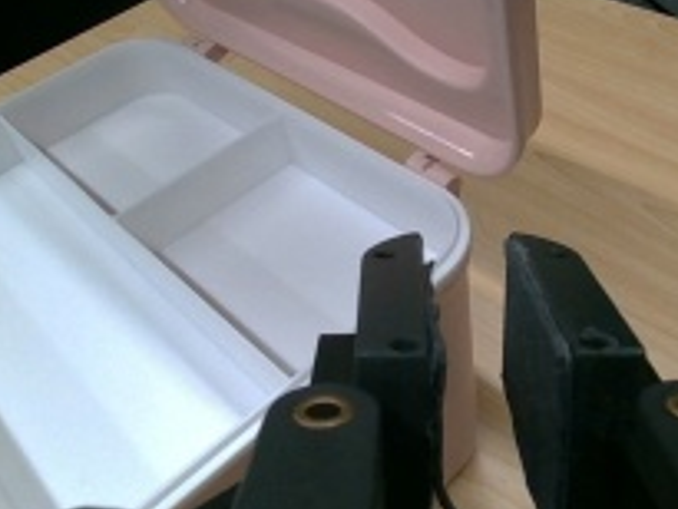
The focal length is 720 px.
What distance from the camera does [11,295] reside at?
0.889 ft

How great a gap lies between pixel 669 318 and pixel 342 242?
0.175 meters

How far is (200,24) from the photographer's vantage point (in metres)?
0.336

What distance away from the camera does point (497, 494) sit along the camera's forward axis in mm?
289

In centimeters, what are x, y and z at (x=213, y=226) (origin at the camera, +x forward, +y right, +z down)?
(27.8, -4.7, -1.1)

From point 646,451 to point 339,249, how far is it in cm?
19.5

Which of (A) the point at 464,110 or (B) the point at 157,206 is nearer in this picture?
(A) the point at 464,110

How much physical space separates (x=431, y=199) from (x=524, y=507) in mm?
137

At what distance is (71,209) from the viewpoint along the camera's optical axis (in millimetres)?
298

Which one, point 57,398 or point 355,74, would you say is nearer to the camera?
point 57,398

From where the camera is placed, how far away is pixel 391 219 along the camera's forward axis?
10.02 inches

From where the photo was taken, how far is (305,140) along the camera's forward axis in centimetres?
27.7

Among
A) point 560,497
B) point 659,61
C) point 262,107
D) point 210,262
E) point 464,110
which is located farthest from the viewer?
point 659,61

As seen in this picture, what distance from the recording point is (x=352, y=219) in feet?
0.871

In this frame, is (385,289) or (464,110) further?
(464,110)

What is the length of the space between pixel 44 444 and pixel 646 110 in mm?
386

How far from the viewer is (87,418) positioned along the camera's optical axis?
0.743ft

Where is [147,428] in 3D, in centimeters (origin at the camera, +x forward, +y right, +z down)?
(22.0, -5.6, 5.1)

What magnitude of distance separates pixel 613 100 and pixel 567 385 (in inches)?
16.74

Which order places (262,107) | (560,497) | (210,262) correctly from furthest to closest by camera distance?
(262,107), (210,262), (560,497)

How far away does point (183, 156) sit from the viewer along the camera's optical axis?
313mm

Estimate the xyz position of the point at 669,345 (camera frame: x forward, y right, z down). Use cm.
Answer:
(32.1, 15.3, 4.2)

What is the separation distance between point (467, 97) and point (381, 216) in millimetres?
58
